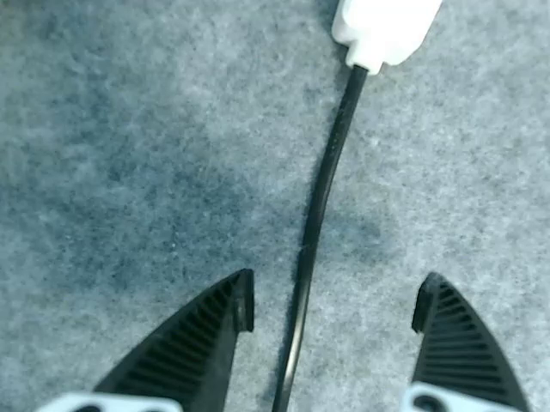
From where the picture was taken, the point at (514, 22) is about 5.6 inches away.
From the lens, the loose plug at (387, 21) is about 4.7 inches away.
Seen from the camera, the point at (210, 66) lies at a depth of 5.1 inches.
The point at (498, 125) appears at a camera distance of 5.6 inches.
